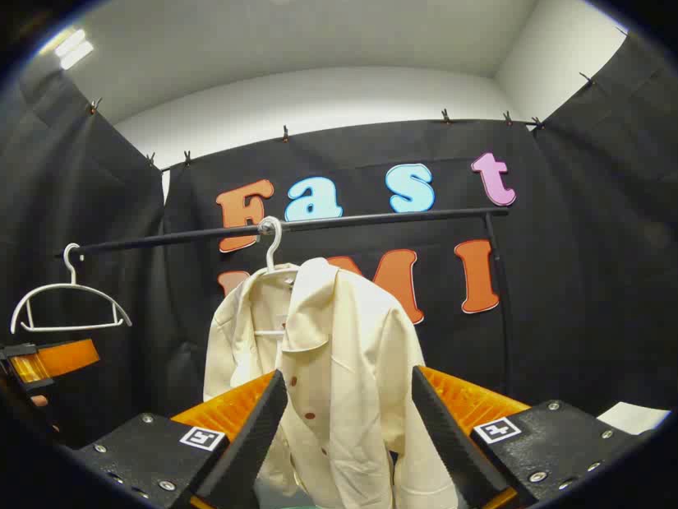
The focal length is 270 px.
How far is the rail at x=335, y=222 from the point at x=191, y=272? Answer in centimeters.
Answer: 97.3cm.
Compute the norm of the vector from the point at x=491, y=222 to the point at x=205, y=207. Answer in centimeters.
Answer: 123.0cm.
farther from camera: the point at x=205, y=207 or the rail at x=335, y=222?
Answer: The point at x=205, y=207.
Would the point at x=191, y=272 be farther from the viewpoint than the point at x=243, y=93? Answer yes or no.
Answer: No.
